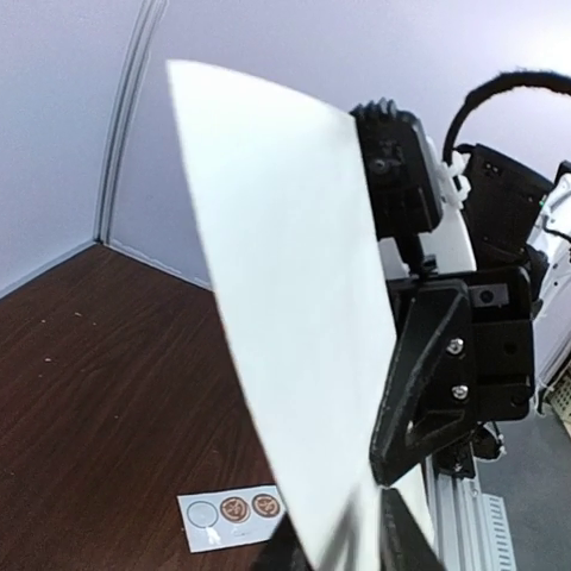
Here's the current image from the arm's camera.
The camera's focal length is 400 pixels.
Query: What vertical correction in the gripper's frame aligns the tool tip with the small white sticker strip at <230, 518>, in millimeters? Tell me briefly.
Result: It's 271mm down.
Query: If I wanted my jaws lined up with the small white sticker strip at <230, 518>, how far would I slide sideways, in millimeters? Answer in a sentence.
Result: Centering the tool tip on the small white sticker strip at <230, 518> calls for a sideways translation of 122mm left.
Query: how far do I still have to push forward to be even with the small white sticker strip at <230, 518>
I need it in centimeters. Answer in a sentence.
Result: The small white sticker strip at <230, 518> lies ahead of the gripper tips, along the gripper axis, by 17.1cm.
